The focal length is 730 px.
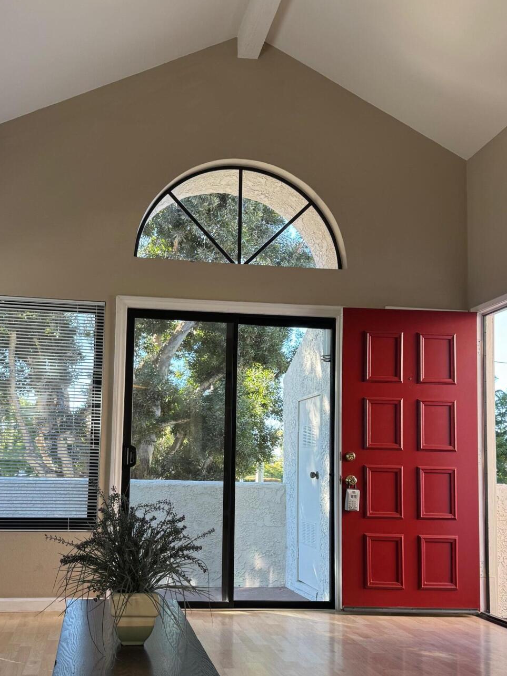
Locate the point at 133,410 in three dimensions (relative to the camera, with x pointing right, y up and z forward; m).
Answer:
(-0.84, -0.51, 5.06)

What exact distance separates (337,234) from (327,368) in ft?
3.24

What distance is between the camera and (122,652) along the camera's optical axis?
1852 millimetres

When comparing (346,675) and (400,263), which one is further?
(400,263)

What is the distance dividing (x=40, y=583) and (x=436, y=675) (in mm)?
2539

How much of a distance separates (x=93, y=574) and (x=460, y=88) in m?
4.38

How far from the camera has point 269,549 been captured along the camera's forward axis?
5.10 metres

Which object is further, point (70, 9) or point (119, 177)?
point (119, 177)

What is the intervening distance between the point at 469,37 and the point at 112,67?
230 centimetres

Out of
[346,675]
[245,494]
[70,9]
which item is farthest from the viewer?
[245,494]

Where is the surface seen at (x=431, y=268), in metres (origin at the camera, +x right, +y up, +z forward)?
(1.31, 0.50, 5.62)

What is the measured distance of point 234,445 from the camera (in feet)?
16.9

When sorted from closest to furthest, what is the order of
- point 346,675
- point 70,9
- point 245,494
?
point 346,675, point 70,9, point 245,494

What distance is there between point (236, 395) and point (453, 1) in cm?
276

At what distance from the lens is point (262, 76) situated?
562 centimetres

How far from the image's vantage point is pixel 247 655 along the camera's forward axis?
3.68m

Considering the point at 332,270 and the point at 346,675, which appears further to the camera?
the point at 332,270

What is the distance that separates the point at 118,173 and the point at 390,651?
356 cm

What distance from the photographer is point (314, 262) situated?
5541mm

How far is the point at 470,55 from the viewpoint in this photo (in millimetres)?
4879

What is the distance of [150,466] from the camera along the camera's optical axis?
197 inches

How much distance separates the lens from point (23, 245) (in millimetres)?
4960

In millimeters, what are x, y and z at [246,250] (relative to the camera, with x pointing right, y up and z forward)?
(-56, 625, 5392)
